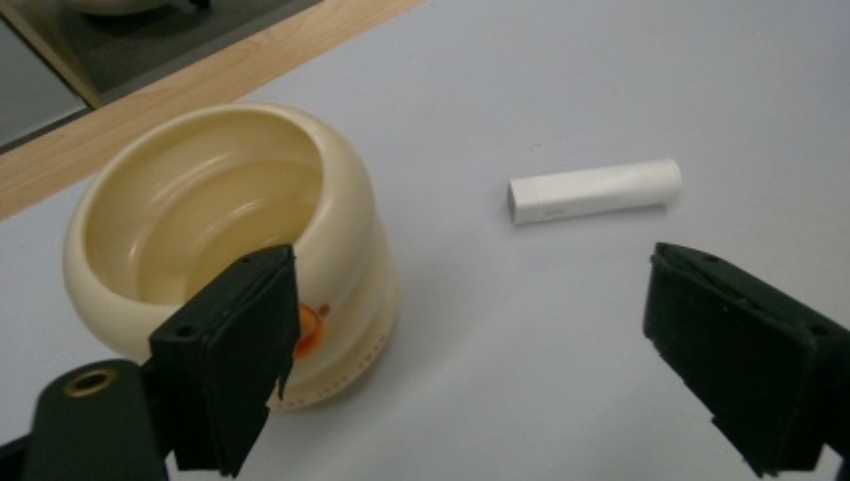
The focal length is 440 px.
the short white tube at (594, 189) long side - 9.2 cm.
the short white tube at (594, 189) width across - 2.4 cm.
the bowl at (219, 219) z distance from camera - 19.0 cm.
